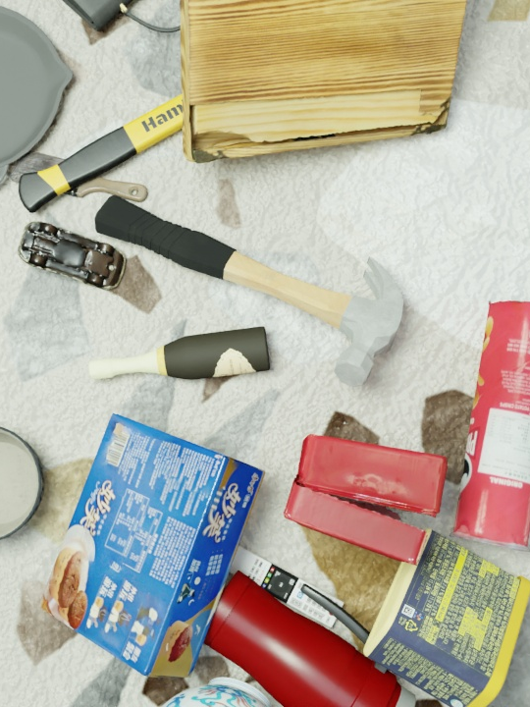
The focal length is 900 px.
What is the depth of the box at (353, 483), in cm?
82.7
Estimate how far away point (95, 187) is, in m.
0.967
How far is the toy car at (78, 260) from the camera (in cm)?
95.3
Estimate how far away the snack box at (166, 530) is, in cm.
85.4
